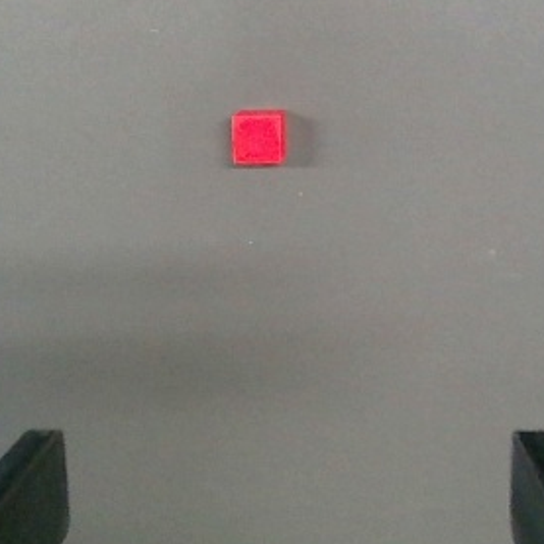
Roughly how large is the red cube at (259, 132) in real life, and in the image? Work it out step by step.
Real size ≈ 4.0 cm
Opposite edges: (259, 110), (259, 165)
Size in the image = 165 − 110 = 55 px
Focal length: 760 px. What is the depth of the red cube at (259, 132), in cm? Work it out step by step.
Distance = focal length × real size / size in the image = 760 × 4.0 / 55 = 55.3 cm
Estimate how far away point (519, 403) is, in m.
0.624
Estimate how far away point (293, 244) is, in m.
0.606
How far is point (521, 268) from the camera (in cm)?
60.2
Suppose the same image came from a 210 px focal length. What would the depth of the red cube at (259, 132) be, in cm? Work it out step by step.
Distance = focal length × real size / size in the image = 210 × 4.0 / 55 = 15.3 cm
